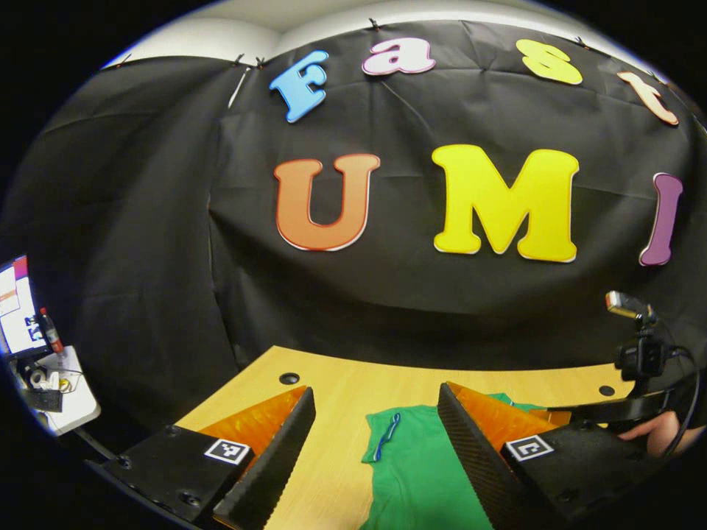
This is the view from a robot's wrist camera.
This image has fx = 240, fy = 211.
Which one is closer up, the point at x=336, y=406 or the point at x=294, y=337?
Pretty sure it's the point at x=336, y=406.

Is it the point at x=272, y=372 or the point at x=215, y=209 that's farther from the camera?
The point at x=215, y=209 sits farther back.

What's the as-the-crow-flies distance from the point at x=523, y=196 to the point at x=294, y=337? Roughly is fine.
Close to 75 cm.

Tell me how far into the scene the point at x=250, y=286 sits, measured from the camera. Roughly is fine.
Around 70 cm.

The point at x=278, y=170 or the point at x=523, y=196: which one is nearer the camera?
It looks like the point at x=523, y=196 is nearer.

